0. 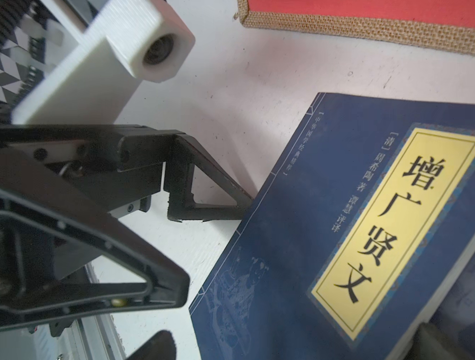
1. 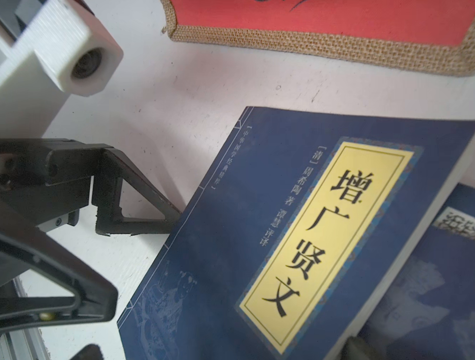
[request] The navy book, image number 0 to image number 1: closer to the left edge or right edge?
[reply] Left edge
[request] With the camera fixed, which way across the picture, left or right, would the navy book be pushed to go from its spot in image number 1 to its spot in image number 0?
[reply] Right
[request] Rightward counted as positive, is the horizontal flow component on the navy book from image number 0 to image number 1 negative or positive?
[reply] Negative
